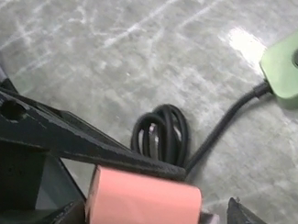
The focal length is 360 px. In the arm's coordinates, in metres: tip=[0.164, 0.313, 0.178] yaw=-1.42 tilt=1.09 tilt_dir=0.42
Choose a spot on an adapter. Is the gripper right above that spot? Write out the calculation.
Adapter: pixel (142, 208)
Where the gripper would land: (153, 209)
Gap right in the image ≈ 0.002 m
Gap up in the image ≈ 0.000 m
Image right, in the arm's axes = (cos(yaw), sin(yaw)) = (cos(-1.42), sin(-1.42)) = (0.150, -0.989)
Image up, in the arm's axes = (-sin(yaw), cos(yaw)) = (0.989, 0.150)
Move = gap right × image right + gap up × image up = 0.002 × (0.150, -0.989) + 0.000 × (0.989, 0.150) = (0.000, -0.002) m
New position = tip + move = (0.164, 0.313) + (0.000, -0.002) = (0.164, 0.311) m
Length of the move = √(0.000² + (-0.002)²) = 0.002 m
Lined up (within 0.02 m)? 0.002 < 0.02, so yes
